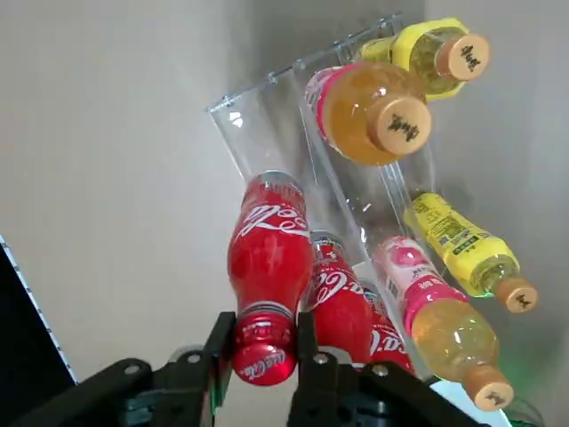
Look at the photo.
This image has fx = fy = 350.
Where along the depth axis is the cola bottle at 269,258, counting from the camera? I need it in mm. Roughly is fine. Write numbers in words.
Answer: One hundred eighty millimetres.
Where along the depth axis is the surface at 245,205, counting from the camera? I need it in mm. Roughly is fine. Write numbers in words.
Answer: Two hundred thirty-eight millimetres.
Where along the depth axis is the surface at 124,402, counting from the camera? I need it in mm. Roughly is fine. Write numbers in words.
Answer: Ninety-six millimetres.
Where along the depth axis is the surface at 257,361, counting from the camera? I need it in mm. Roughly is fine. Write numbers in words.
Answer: One hundred thirty-five millimetres.
